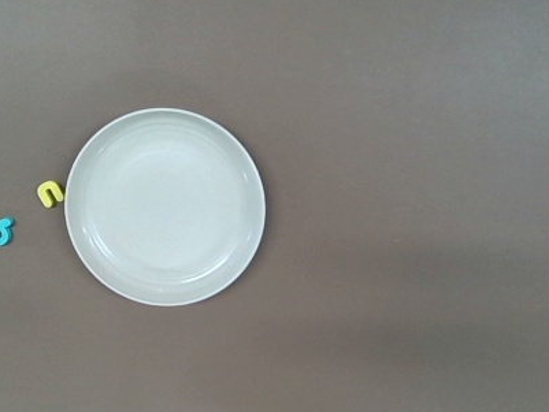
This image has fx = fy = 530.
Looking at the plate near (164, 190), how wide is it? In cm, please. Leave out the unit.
20.1

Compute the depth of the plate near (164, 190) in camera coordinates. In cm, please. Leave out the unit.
54.1

